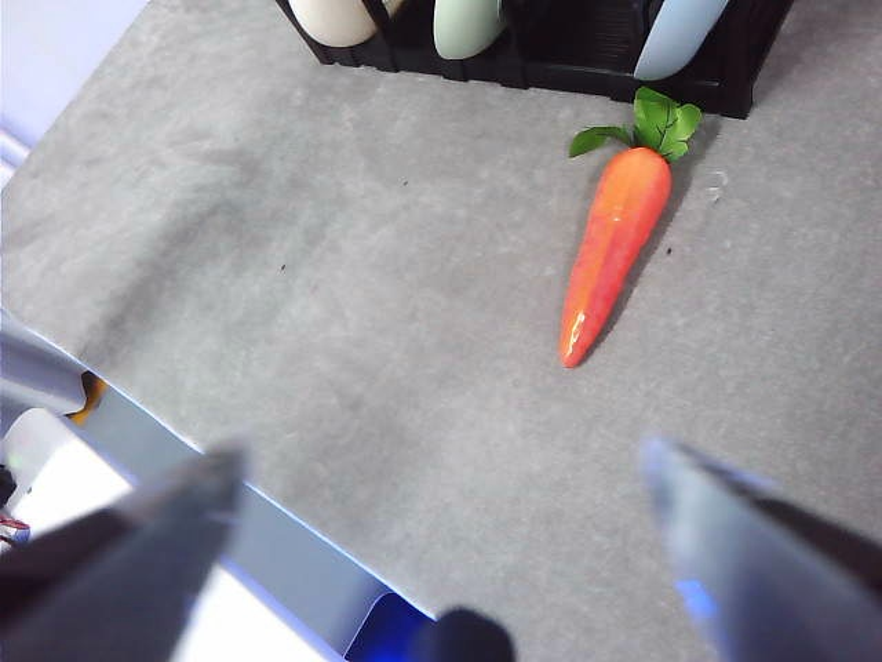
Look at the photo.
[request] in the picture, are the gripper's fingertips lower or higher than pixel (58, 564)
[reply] higher
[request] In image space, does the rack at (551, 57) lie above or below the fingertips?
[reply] above
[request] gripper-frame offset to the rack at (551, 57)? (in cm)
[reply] right: 7.6 cm / up: 9.3 cm / forward: 39.8 cm
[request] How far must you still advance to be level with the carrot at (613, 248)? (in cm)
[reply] roughly 24.9 cm
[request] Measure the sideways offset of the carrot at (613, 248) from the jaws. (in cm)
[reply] right: 9.8 cm
